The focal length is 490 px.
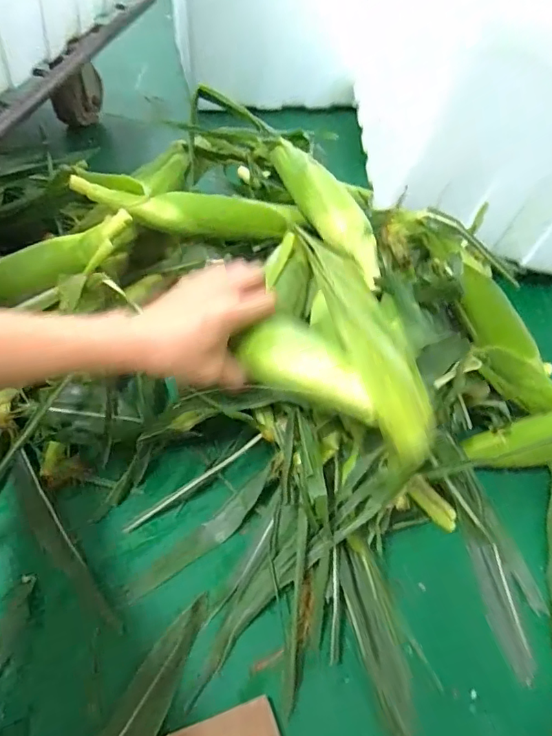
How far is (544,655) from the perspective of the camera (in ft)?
1.523

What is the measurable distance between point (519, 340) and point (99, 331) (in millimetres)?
459

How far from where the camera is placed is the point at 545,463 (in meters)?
0.579

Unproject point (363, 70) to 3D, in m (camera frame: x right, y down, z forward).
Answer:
(0.221, -0.757, 1.258)

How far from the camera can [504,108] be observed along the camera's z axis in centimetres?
66.5

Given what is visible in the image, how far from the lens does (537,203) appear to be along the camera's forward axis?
0.719m

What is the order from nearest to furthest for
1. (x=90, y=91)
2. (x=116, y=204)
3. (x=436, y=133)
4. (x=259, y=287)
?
(x=259, y=287)
(x=116, y=204)
(x=436, y=133)
(x=90, y=91)

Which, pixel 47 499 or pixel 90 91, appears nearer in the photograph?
pixel 47 499

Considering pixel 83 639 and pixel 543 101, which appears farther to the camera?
pixel 543 101

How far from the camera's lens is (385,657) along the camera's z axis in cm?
45.4

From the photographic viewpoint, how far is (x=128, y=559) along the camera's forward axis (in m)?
0.491

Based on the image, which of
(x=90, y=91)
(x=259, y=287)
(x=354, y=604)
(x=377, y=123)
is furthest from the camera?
(x=377, y=123)

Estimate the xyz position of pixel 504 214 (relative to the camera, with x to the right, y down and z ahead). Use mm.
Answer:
(338, -227, 732)

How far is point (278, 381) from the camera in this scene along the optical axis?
422 millimetres

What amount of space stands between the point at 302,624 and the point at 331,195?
0.481 metres

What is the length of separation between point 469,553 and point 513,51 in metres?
0.617

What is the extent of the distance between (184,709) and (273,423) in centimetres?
25.5

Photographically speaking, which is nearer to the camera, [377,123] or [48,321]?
[48,321]

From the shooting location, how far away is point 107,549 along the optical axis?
49.5 cm

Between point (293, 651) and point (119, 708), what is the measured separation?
151 mm

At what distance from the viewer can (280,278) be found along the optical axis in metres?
0.615

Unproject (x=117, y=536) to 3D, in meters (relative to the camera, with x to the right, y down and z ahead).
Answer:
(-0.161, 0.171, 0.502)

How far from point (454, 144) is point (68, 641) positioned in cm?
75.4
